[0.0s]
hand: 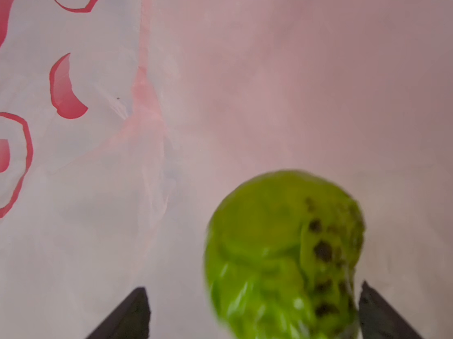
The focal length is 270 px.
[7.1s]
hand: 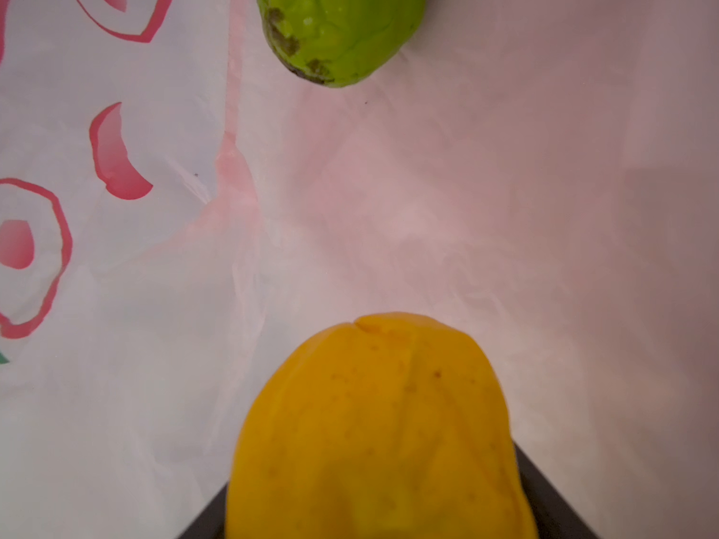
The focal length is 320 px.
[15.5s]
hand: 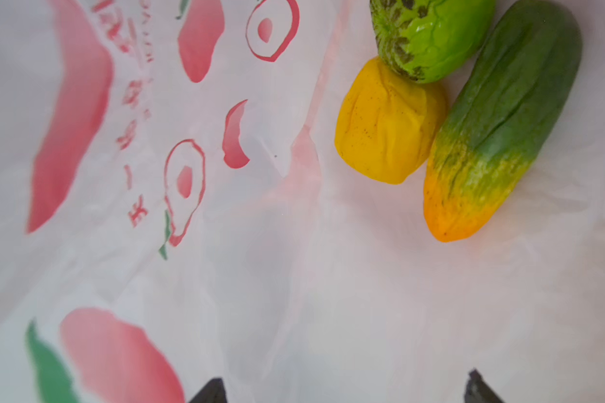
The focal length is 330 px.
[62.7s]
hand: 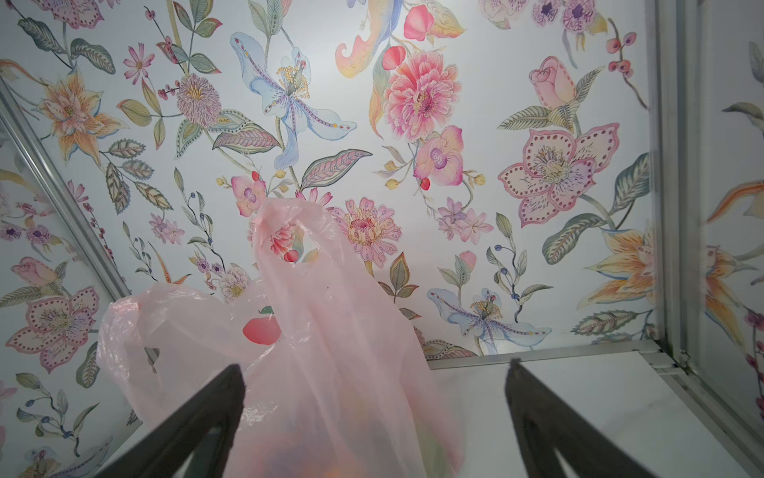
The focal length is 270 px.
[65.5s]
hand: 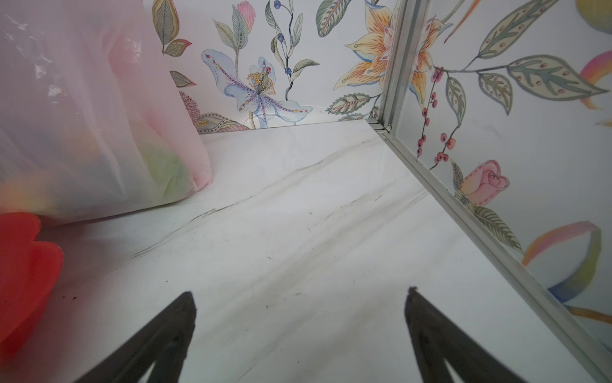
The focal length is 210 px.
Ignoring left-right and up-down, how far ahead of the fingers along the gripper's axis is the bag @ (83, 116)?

approximately 5 in

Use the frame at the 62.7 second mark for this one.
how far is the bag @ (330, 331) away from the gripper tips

approximately 9 in

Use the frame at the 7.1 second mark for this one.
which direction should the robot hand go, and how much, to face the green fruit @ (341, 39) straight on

left: 1 in, then up: 4 in

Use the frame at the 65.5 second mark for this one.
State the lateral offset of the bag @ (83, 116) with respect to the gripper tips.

left: 7 in

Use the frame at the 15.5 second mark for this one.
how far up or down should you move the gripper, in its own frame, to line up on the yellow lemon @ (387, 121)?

up: 2 in

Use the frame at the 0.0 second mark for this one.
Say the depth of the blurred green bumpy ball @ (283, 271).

approximately 4 in

